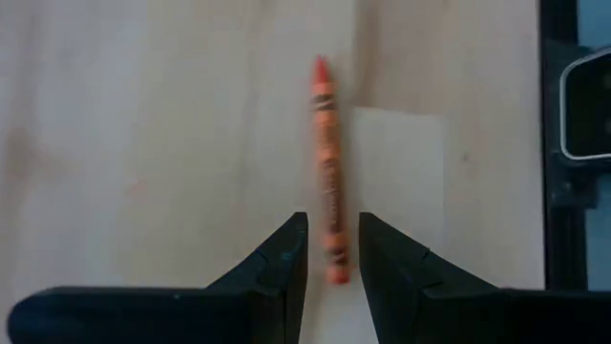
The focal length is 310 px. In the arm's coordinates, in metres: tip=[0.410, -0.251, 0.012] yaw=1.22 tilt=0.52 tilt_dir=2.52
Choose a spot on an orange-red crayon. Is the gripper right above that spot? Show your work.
Orange-red crayon: at (327, 163)
Going straight down, the gripper lands at: (328, 227)
Gap right in the picture ≈ -0.001 m
Gap up in the picture ≈ 0.025 m
Picture right, in the arm's axes = (cos(yaw), sin(yaw)) = (cos(1.22), sin(1.22)) = (0.344, 0.939)
Picture up, in the arm's axes = (-sin(yaw), cos(yaw)) = (-0.939, 0.344)
Move = gap right × picture right + gap up × picture up = -0.001 × (0.344, 0.939) + 0.025 × (-0.939, 0.344) = (-0.024, 0.008) m
New position = tip + move = (0.410, -0.251) + (-0.024, 0.008) = (0.386, -0.243) m
Length of the move = √((-0.024)² + 0.008²) = 0.025 m
Lined up (within 0.02 m)? 0.025 ≥ 0.02, so no
